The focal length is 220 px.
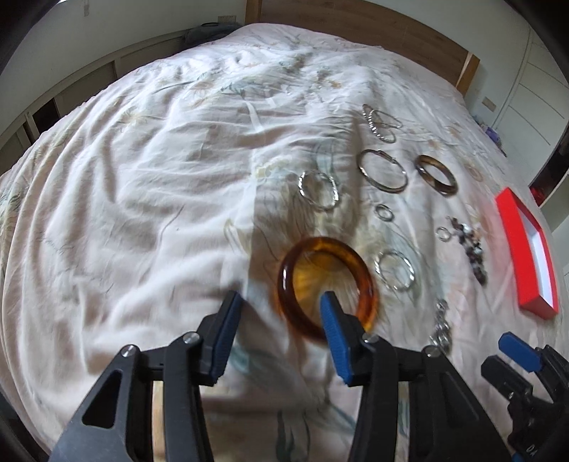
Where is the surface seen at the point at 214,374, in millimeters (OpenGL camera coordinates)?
(-23, -46, -62)

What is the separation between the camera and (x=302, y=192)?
17.4 cm

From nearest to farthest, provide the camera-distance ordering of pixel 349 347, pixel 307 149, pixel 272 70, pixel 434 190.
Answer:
pixel 349 347, pixel 307 149, pixel 434 190, pixel 272 70

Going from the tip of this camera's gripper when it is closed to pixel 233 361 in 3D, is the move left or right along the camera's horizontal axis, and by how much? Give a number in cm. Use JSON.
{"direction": "left", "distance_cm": 2.5}

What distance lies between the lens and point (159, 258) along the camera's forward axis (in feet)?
0.446

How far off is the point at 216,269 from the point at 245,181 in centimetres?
8.6

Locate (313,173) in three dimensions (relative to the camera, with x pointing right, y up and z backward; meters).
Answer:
(0.028, 0.059, -0.189)

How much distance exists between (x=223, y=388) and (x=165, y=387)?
0.047 meters

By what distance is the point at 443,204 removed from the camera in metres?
0.222

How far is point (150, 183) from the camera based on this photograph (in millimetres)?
168

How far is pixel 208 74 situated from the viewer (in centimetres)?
36.4

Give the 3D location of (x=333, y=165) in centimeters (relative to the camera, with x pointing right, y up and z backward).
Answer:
(5.1, 7.3, -20.3)

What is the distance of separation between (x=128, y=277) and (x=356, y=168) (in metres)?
0.240

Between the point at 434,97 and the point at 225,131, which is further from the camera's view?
the point at 434,97

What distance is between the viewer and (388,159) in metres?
0.249

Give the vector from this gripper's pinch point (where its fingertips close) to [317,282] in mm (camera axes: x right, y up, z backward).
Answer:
(25, 4, -19)

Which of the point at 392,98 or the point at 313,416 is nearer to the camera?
the point at 313,416

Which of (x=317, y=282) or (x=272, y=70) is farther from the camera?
(x=272, y=70)

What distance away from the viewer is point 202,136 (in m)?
0.199

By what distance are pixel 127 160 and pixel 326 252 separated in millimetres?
226

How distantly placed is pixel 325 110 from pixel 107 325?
1.083 ft

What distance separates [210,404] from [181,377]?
44 mm

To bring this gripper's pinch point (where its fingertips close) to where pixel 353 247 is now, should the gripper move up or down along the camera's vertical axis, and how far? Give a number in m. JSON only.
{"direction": "up", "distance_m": 0.028}

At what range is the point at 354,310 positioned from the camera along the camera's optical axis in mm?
145

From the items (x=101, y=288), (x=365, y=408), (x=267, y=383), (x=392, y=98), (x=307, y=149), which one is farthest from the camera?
(x=392, y=98)

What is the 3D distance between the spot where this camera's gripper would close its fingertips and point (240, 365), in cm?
4.9

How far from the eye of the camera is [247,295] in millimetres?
117
